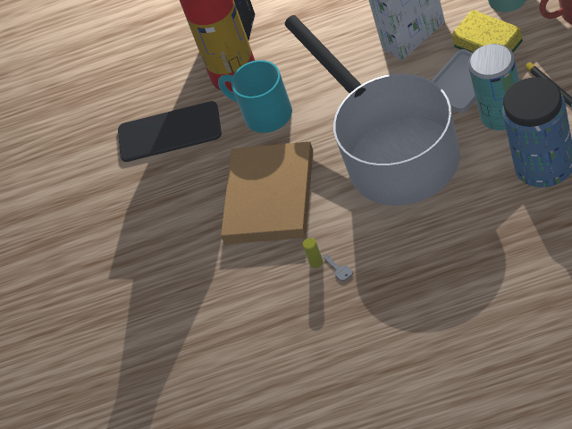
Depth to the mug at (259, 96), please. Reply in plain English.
It's roughly 2.85 meters from the lens.
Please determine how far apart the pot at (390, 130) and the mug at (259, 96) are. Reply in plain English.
approx 0.20 meters
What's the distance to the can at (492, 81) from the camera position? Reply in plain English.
It's roughly 2.72 meters from the lens.
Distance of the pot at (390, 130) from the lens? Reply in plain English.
The depth is 2.85 meters.
